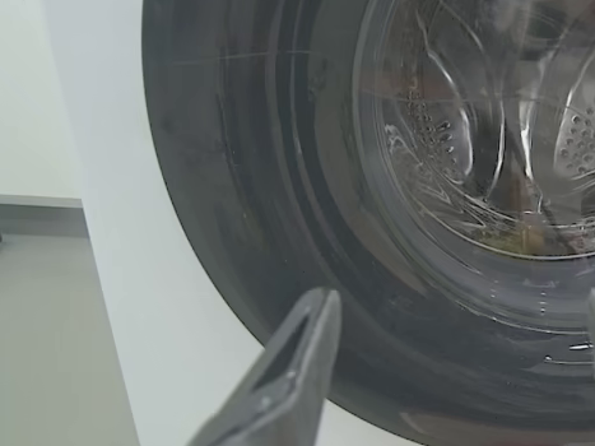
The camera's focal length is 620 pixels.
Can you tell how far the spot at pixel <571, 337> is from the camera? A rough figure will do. I'd estimate 0.41 metres.
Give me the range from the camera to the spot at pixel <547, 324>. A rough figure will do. Maybe 0.41 metres.
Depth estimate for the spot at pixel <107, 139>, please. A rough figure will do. The camera is 0.39 metres from the spot at pixel <107, 139>.
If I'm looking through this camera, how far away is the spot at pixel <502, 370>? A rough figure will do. Roughly 0.42 metres from the viewpoint.
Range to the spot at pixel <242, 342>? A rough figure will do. It's about 0.45 metres away.
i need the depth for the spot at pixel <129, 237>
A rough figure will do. That's 0.42 metres.
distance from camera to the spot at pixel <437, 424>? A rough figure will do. 0.44 metres or so.
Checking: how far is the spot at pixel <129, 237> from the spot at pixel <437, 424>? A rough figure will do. My estimate is 0.24 metres.
